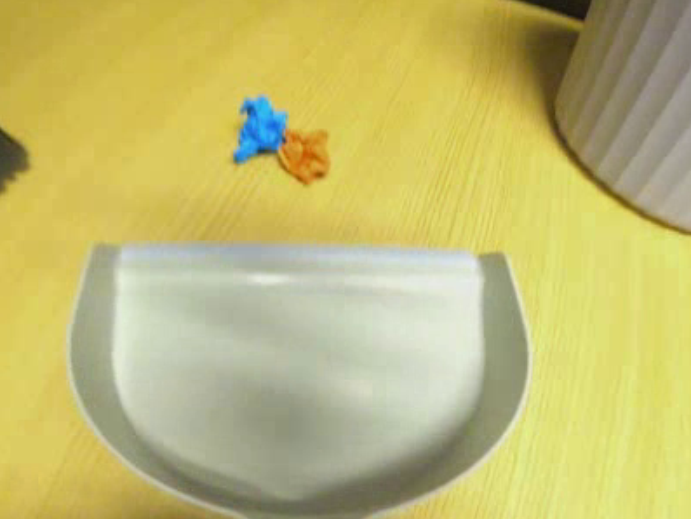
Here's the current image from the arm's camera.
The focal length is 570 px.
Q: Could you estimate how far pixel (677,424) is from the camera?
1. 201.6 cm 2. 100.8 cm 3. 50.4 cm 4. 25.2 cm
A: 4
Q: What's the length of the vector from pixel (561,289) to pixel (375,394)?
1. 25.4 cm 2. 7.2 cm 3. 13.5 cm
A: 3
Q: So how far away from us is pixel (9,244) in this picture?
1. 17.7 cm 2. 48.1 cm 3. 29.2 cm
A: 3
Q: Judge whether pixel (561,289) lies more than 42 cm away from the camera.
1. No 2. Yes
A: 1
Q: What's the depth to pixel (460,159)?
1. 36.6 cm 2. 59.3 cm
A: 1
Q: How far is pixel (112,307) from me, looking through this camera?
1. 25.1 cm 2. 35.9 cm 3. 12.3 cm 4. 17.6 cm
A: 1
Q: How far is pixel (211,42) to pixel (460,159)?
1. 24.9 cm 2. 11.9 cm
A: 1
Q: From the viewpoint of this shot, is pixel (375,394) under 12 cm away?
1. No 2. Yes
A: 1
